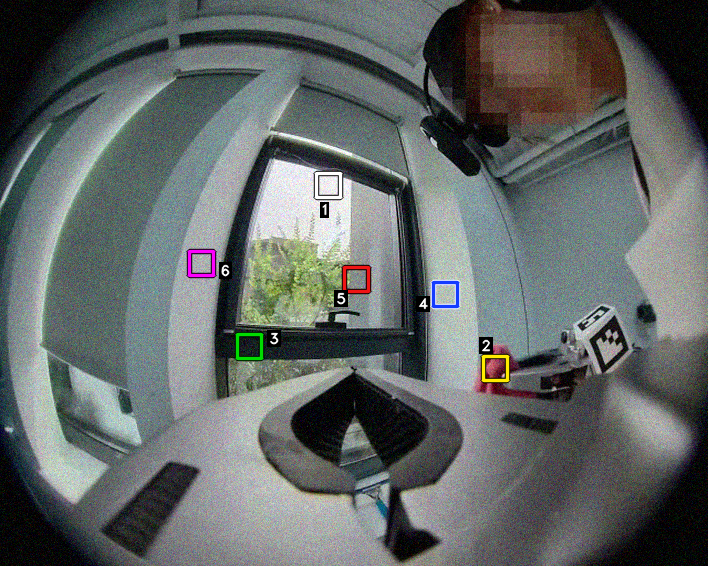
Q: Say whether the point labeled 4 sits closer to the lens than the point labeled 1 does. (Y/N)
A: Y.
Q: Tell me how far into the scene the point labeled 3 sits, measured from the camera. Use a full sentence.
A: The point labeled 3 lies at roughly 43.8 centimeters from the camera.
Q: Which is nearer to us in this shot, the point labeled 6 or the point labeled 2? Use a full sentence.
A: For the point labeled 6 versus the point labeled 2, closer to the camera is the point labeled 2.
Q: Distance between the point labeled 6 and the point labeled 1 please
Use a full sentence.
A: The direct distance between the point labeled 6 and the point labeled 1 works out to 69.0 centimeters.
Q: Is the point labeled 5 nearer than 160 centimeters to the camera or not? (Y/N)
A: Y.
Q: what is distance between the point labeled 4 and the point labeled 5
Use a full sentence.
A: Between the point labeled 4 and the point labeled 5, the distance is 38.3 centimeters.
